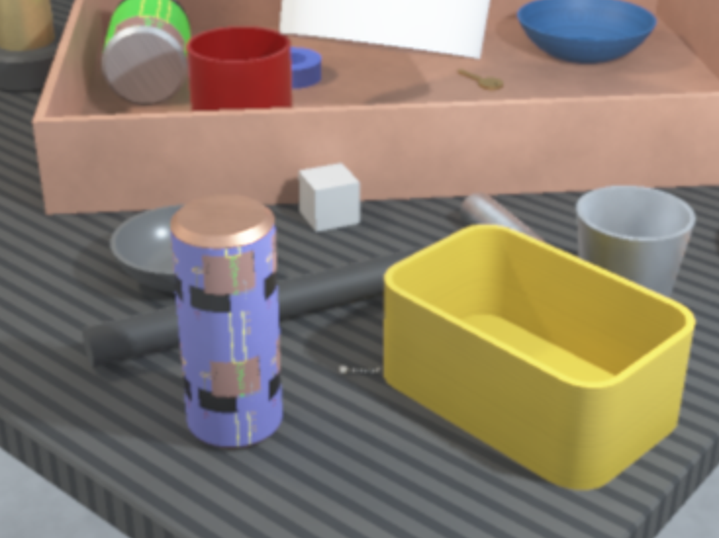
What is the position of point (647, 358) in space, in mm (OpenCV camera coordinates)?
(148, 46, 606)

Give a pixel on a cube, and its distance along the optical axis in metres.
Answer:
(330, 196), 0.848 metres

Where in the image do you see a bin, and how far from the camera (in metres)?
(551,329), 0.725 metres

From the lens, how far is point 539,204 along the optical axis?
2.934ft

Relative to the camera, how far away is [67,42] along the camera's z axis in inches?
38.67

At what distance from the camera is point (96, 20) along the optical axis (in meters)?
1.169

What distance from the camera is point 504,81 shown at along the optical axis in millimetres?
1099

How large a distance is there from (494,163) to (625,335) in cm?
24.8

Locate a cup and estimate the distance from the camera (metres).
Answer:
(641, 222), 0.754 metres

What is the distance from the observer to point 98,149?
857mm

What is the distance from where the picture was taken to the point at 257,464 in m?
0.637

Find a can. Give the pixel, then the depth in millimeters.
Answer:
(228, 319), 600 millimeters

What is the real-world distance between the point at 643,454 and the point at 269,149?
0.369 meters

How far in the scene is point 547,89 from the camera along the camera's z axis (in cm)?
108.3

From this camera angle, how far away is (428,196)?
2.966ft

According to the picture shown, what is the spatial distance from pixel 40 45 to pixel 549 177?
49.4 cm

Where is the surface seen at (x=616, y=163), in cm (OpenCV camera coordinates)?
(19.7, -8.1, 90.5)
